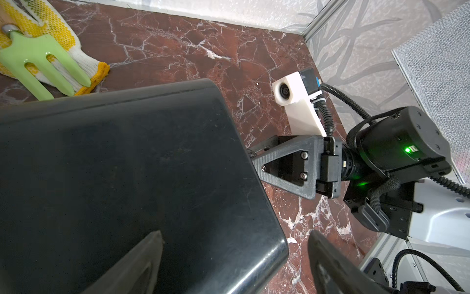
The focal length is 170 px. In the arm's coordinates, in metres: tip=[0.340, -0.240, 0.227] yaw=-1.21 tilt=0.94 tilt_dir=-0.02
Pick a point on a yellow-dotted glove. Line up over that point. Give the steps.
Yellow-dotted glove: pixel (48, 22)
Going straight down, the gripper lands at: (215, 234)
Offset right in the image ≈ -0.234 m
Offset up in the image ≈ 0.278 m
Image right, in the arm's axes = (cos(yaw), sin(yaw)) = (cos(-1.21), sin(-1.21)) = (0.353, -0.936)
Image up, in the arm's axes = (-sin(yaw), cos(yaw)) = (0.936, 0.353)
Move = offset right × image right + offset up × image up = -0.234 × (0.353, -0.936) + 0.278 × (0.936, 0.353) = (0.178, 0.317) m
Goal = tip + move = (0.340, -0.240) + (0.178, 0.317) = (0.518, 0.077) m
Distance to move = √(0.178² + 0.317²) = 0.364 m
Lined up before moving (within 0.02 m)? 0.364 ≥ 0.02, so no
